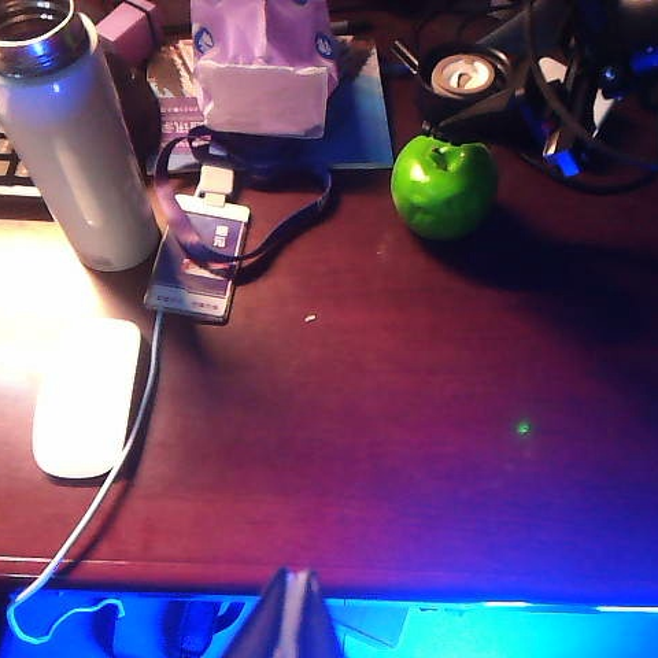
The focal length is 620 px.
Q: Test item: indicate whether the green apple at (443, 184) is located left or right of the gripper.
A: Right.
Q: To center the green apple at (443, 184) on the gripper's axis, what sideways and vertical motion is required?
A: Right by 6.9 cm, down by 4.7 cm.
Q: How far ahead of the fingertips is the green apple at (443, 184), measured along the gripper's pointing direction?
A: Approx. 38.5 cm.
